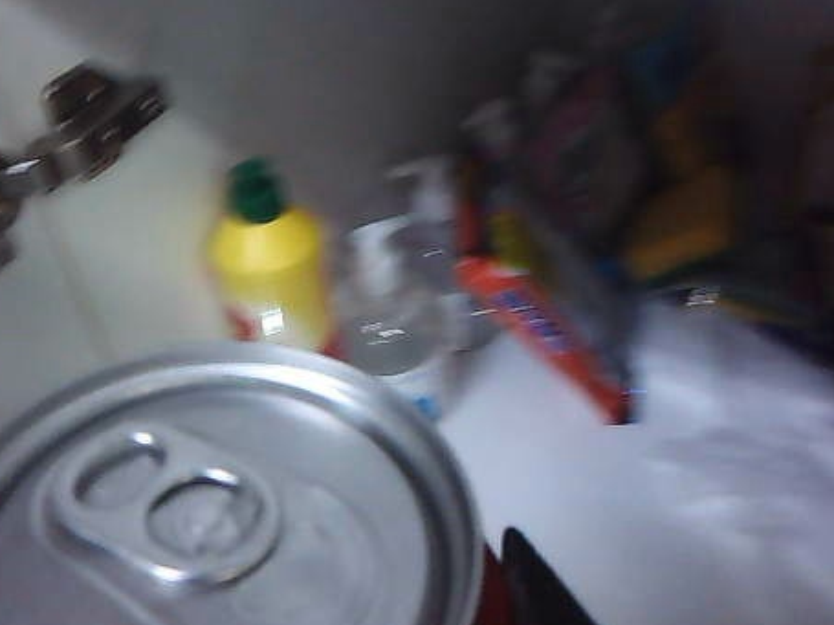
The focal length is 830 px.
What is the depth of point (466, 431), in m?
0.55
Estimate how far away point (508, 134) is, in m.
0.53
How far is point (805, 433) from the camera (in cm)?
50.4
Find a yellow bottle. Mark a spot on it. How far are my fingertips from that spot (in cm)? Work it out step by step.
Where the fingertips would meet: pixel (227, 563), depth ≈ 9.6 cm
Yellow bottle: pixel (264, 252), depth ≈ 41.7 cm
Forward = object depth - fingertip depth = 41.7 - 9.6 = 32.1 cm
Right of the fingertips ≈ -1.2 cm
Down from the fingertips ≈ -3.1 cm
Straight-line distance = sqrt(forward^2 + right^2 + down^2) = sqrt(32.1^2 + (-1.2)^2 + (-3.1)^2) = 32.3 cm
